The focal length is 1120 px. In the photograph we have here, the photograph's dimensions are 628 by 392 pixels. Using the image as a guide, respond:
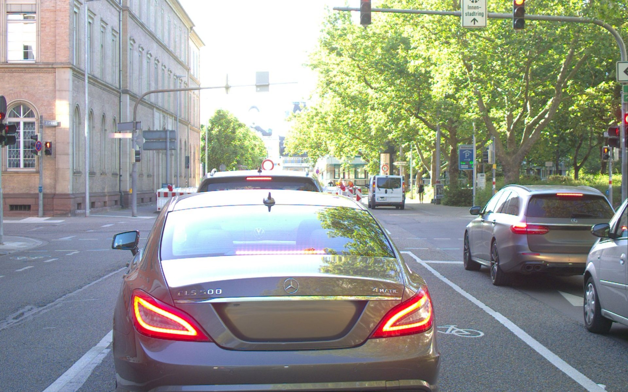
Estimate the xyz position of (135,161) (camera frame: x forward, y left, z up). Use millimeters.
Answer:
(56754, 8934, 1532)

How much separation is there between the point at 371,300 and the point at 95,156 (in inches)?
1569

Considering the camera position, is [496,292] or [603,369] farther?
[496,292]

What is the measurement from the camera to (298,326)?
574 cm

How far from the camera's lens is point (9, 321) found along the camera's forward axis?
40.5ft

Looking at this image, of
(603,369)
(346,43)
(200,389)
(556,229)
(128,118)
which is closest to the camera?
(200,389)

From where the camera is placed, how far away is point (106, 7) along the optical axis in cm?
5000

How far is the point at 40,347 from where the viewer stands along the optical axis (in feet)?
34.0

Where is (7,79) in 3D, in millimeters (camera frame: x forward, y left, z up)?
(44306, 12041, 4439)

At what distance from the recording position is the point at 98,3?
4841 centimetres

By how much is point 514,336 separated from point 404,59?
180ft

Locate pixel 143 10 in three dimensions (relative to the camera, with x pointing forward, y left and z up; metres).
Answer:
(59.40, 8.92, 9.59)

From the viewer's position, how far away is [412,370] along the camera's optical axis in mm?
5776

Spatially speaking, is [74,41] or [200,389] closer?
[200,389]

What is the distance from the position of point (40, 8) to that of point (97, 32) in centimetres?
243

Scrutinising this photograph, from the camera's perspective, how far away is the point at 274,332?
569cm

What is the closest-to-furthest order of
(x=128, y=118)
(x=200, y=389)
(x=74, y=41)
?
(x=200, y=389) → (x=74, y=41) → (x=128, y=118)

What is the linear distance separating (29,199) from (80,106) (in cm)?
416

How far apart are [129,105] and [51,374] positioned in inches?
1901

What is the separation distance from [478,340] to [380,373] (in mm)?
5089

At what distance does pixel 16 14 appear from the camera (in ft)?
146

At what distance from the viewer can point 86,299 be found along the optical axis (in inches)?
568
